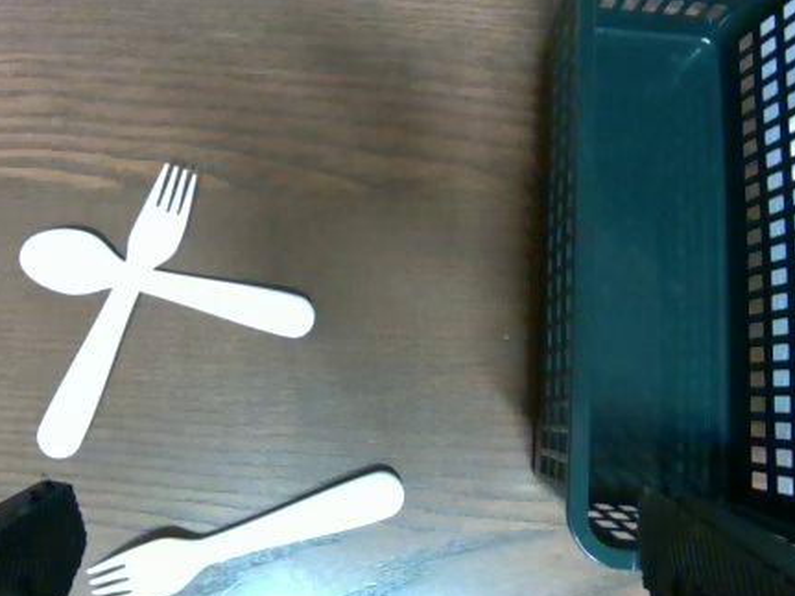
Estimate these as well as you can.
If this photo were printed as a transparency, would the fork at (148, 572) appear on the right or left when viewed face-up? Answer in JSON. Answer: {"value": "left"}
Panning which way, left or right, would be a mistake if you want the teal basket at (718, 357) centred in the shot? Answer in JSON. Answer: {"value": "left"}
